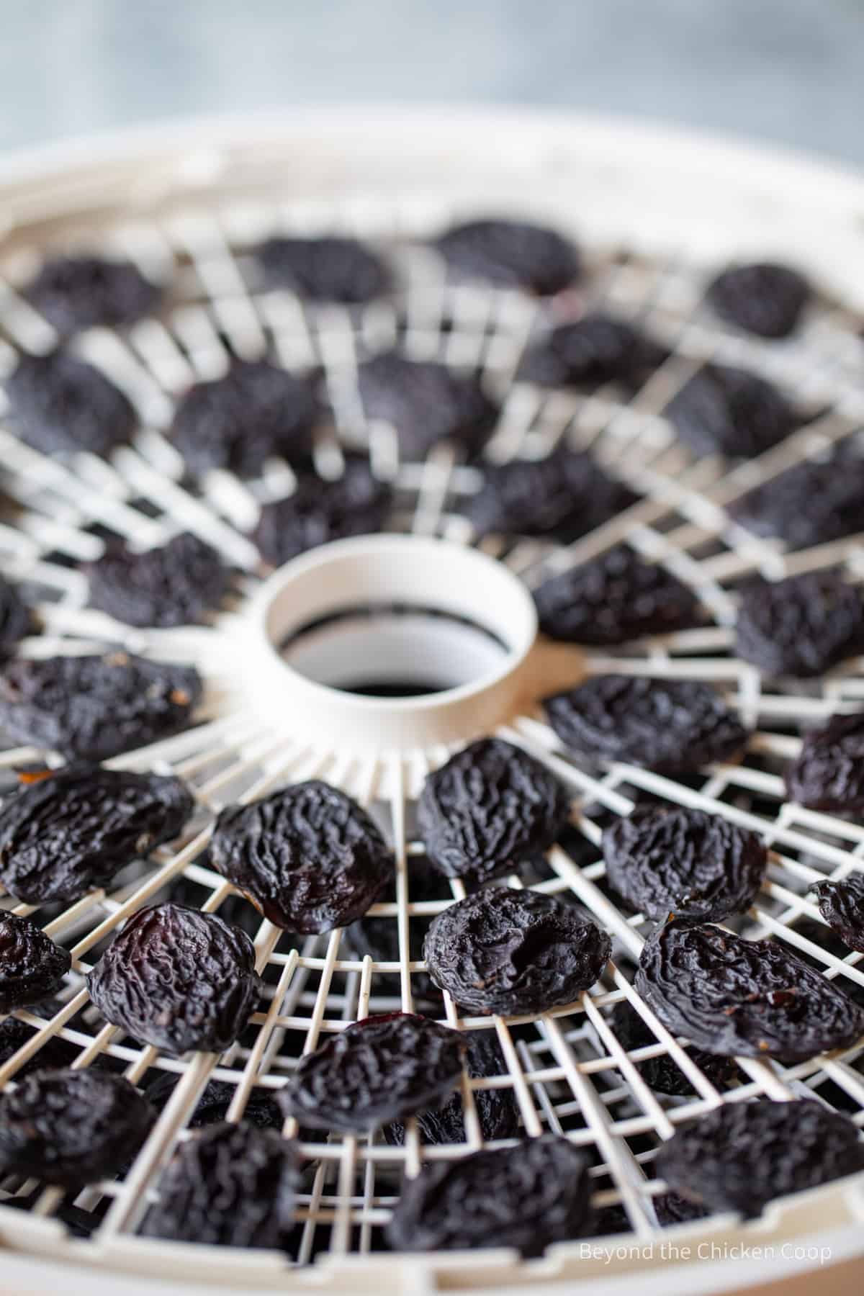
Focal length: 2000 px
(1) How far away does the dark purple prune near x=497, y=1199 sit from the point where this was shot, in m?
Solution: 0.370 meters.
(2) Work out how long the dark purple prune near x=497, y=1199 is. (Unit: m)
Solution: Roughly 0.037 meters.
